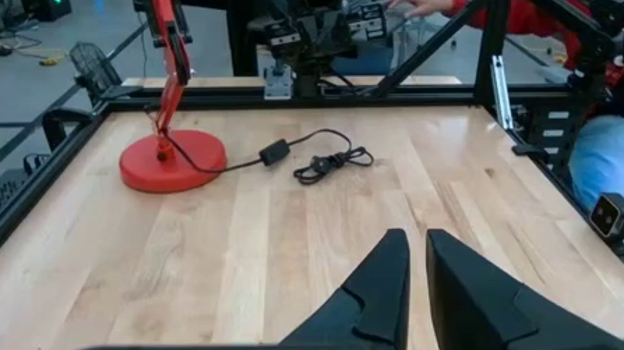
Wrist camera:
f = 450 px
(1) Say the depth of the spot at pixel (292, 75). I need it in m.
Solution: About 0.906 meters
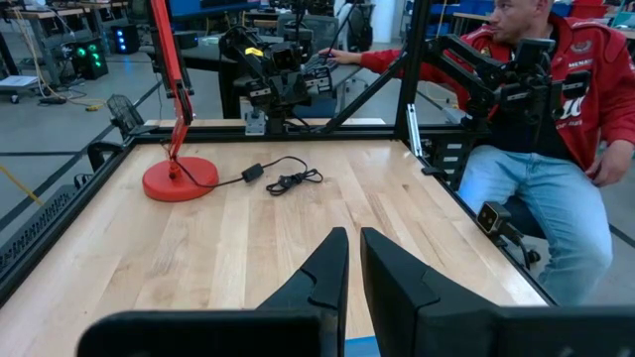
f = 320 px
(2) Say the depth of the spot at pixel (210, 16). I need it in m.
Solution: About 1.329 meters
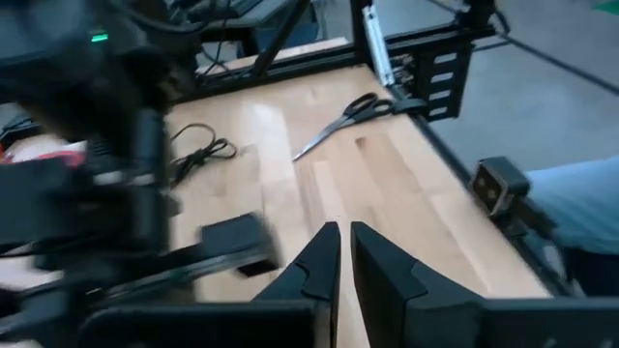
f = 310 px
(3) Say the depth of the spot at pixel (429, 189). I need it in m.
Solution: About 0.355 meters
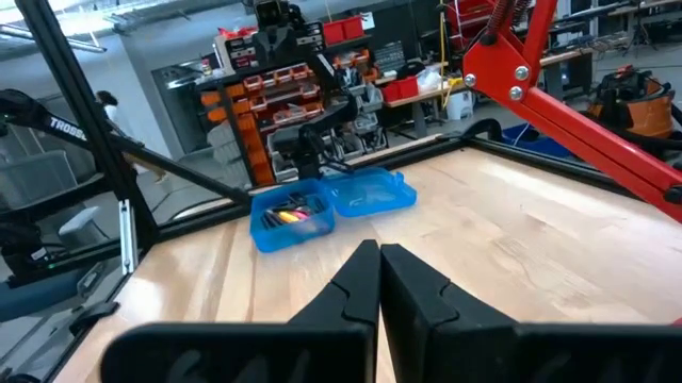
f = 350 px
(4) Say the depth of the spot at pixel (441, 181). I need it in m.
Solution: About 0.640 meters
